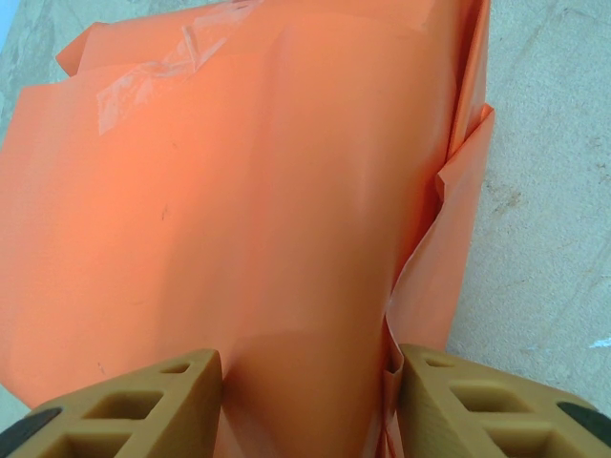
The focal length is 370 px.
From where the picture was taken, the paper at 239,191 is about 3.8 in away.
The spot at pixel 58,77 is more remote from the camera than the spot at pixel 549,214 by 7.9 in.
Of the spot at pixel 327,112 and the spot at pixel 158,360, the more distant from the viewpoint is the spot at pixel 158,360.
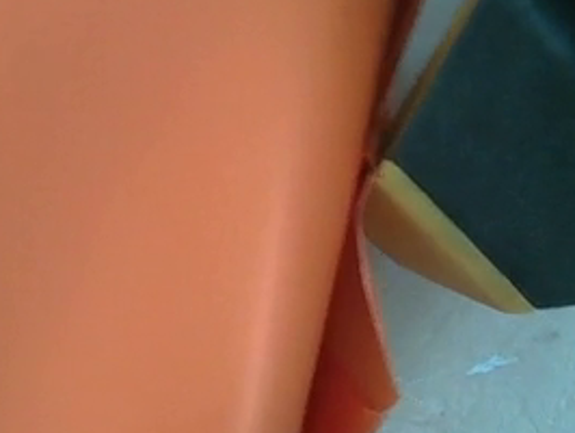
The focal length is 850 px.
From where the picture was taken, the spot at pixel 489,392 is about 8.1 in away.
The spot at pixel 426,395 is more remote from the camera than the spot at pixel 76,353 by 2.8 in.
